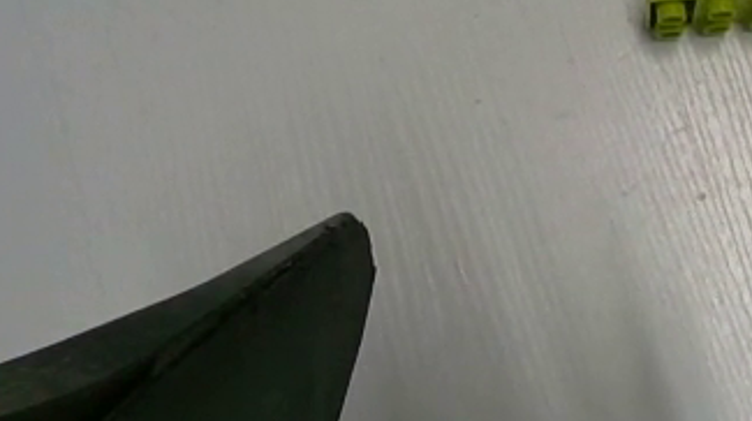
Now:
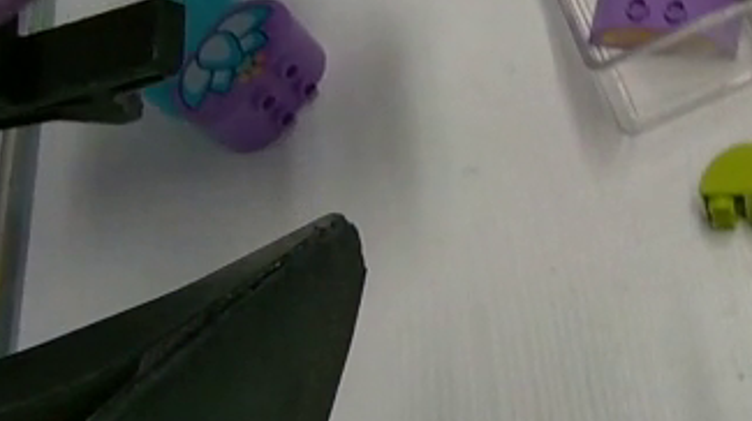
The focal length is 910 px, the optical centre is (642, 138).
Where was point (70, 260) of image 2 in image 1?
out of view
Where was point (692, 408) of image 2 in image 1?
[653, 235]
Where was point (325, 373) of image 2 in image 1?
on the gripper
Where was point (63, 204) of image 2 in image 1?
out of view
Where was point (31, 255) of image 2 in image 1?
out of view
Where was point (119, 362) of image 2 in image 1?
on the gripper
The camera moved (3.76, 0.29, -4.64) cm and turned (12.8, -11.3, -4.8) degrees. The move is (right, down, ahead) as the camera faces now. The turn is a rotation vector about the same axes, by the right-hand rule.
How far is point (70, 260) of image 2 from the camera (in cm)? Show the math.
In image 1: out of view, so can't triangulate
Depth ≈ 39.1 cm
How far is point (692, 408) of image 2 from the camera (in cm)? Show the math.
In image 1: (653, 235)
Lens distortion: small
With the camera's turn undone = (653, 235) rotated by (-12.8, 11.3, 4.8) degrees = (823, 463)
Shift in x = 823 - 692 = 131 px
Pixels from centre = 823 - 642 = 181 px
Depth = (focal length · move right - pixels from centre · move ahead) / shift = (910 · 3.76 - 181 · (-4.64)) / 131 = (3421.6 - (-839.84)) / 131 = 4261.44 / 131 = 32.5 cm
